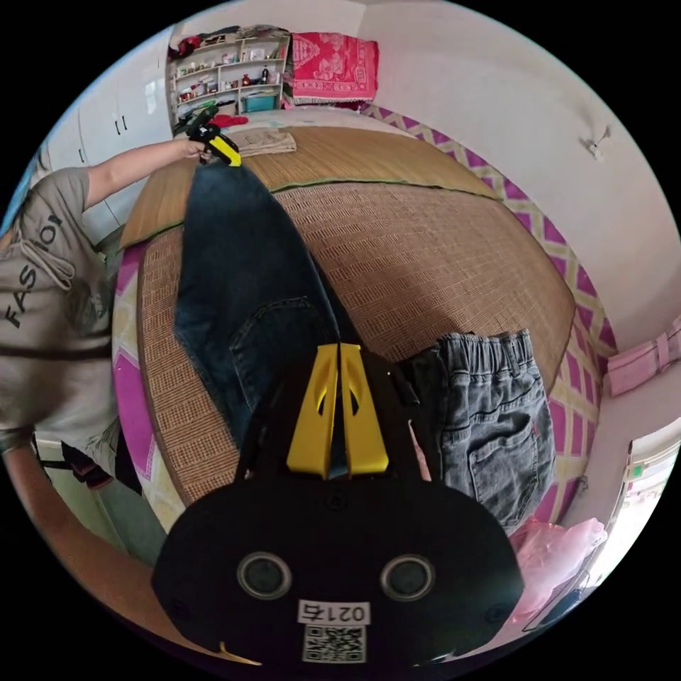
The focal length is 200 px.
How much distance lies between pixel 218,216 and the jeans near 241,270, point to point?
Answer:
24.2 cm
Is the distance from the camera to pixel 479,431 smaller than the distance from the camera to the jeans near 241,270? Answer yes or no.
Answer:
Yes
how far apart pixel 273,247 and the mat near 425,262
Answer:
41.4 cm
